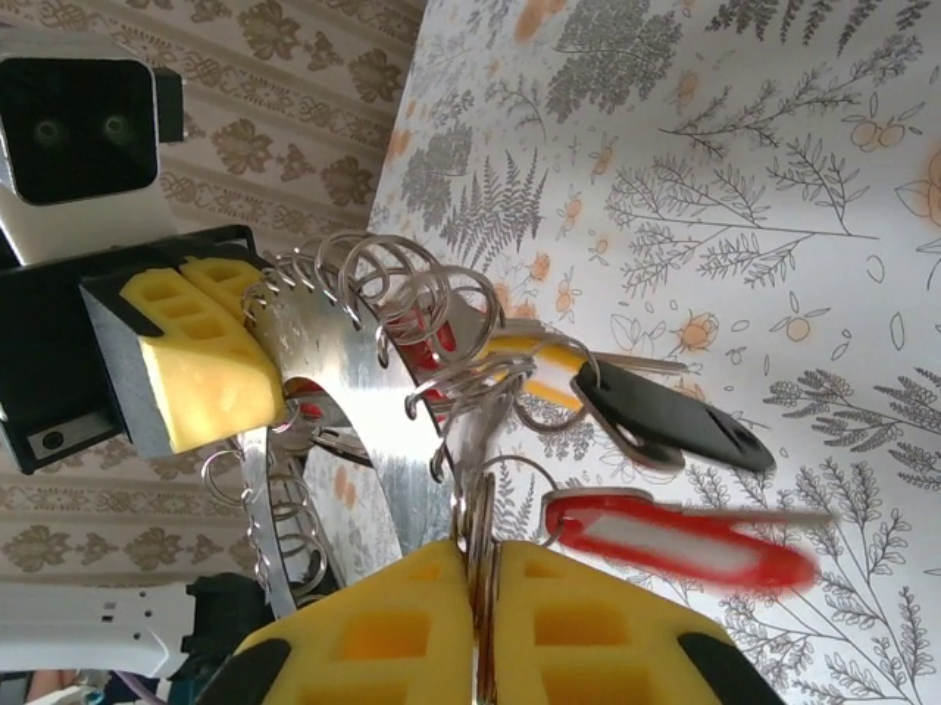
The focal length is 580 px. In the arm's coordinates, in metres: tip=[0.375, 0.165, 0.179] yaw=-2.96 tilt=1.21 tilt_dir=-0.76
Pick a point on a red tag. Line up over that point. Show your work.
Red tag: at (609, 525)
Spot straight below the gripper: (931, 577)
Offset right in the image ≈ 0.002 m
Offset up in the image ≈ 0.009 m
Image right, in the arm's axes = (cos(yaw), sin(yaw)) = (cos(-2.96), sin(-2.96)) = (-0.984, -0.181)
Image up, in the arm's axes = (-sin(yaw), cos(yaw)) = (0.181, -0.984)
Move = offset right × image right + offset up × image up = 0.002 × (-0.984, -0.181) + 0.009 × (0.181, -0.984) = (0.000, -0.009) m
Goal = tip + move = (0.375, 0.165) + (0.000, -0.009) = (0.375, 0.156) m
Length of the move = √(0.000² + (-0.009)²) = 0.009 m
Already lined up (within 0.02 m)? 0.009 < 0.02, so yes
